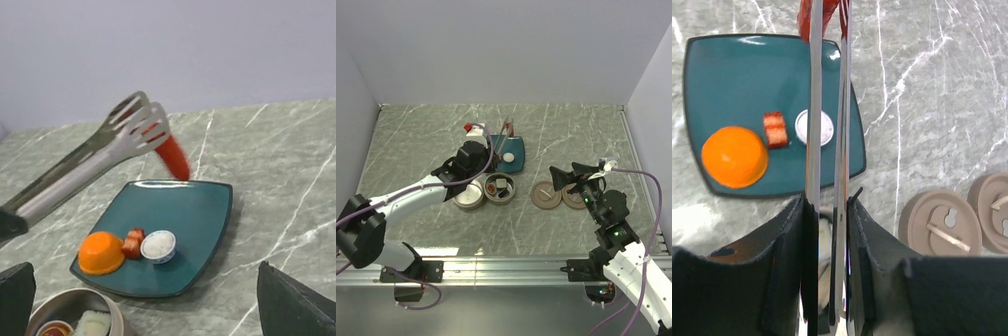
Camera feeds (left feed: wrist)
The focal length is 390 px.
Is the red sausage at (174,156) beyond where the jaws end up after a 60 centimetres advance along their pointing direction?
no

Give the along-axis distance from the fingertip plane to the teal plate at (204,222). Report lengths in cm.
I'd say 22 centimetres.

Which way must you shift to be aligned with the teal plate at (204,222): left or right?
The teal plate at (204,222)? right.

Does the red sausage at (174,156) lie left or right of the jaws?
Right!

